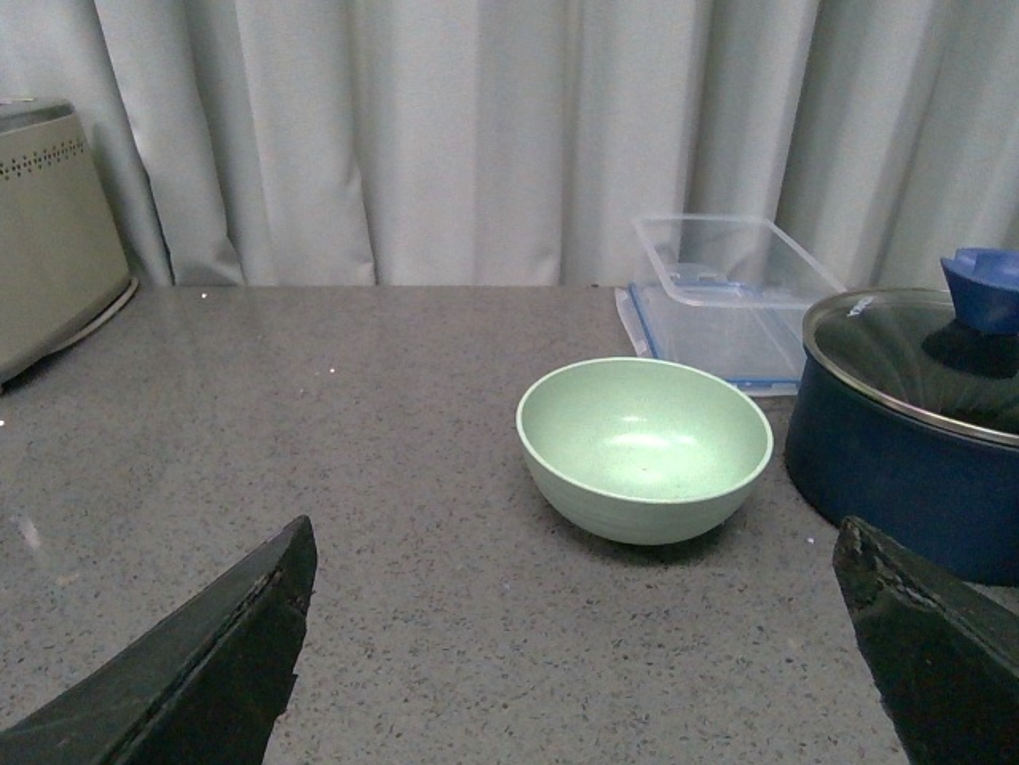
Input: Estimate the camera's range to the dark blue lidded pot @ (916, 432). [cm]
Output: About 30.0 cm
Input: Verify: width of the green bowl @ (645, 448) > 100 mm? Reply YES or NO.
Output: YES
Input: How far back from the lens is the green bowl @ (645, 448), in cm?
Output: About 40.2 cm
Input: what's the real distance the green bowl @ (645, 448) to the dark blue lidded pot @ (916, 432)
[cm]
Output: About 15.0 cm
